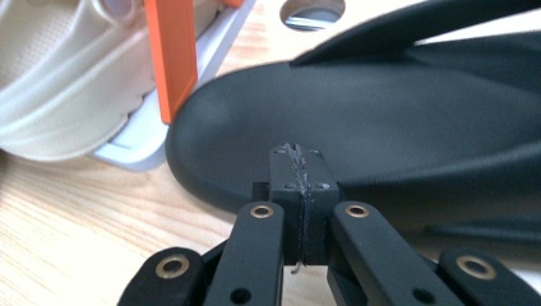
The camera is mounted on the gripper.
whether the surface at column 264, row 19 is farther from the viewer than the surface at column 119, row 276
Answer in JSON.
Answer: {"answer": true}
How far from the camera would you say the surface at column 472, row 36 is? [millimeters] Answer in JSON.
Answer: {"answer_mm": 169}
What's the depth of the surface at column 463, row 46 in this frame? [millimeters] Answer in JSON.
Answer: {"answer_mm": 147}
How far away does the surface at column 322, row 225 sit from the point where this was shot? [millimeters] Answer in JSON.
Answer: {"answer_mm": 78}
